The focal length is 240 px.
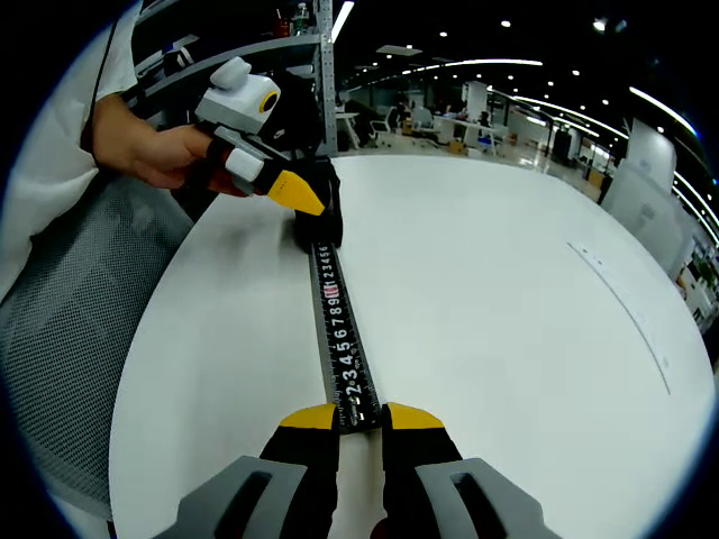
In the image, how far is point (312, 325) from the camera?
0.173m

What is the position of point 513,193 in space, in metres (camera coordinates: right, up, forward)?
(0.314, 0.189, 0.396)

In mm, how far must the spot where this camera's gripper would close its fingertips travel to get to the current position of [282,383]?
57

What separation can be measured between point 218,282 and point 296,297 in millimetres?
91

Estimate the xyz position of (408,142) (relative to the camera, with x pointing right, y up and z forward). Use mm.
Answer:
(859, 2700, 3866)

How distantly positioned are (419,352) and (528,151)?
5.597 m

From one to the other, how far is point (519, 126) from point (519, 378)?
18.873ft

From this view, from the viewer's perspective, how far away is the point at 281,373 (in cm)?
14.3

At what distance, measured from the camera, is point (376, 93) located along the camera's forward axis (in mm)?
3770

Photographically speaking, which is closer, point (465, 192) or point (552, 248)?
point (552, 248)

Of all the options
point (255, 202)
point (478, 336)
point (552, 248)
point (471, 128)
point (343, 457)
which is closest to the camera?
point (343, 457)

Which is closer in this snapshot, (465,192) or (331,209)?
(331,209)

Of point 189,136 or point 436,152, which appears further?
point 436,152

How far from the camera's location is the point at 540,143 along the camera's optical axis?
3.305m

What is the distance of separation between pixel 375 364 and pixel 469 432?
0.076 m

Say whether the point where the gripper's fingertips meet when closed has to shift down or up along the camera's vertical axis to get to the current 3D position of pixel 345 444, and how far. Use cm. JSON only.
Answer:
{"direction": "down", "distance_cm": 2.7}

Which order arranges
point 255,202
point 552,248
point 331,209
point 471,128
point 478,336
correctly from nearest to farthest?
point 478,336, point 331,209, point 552,248, point 255,202, point 471,128

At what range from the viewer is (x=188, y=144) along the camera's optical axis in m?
0.148

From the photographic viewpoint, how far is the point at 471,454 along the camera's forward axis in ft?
0.335

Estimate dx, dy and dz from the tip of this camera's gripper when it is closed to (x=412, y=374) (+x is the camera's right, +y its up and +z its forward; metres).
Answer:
(0.028, 0.004, 0.018)

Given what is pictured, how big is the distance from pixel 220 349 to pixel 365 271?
141 mm

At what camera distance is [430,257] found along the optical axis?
0.755ft

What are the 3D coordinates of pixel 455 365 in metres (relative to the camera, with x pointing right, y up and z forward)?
(0.063, -0.055, 0.147)

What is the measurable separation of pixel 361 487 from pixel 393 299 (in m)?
0.140

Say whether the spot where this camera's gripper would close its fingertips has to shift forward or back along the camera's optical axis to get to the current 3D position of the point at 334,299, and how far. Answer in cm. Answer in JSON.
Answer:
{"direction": "forward", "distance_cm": 4.9}

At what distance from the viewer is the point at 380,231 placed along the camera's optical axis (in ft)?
0.870

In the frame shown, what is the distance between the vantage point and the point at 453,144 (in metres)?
3.590
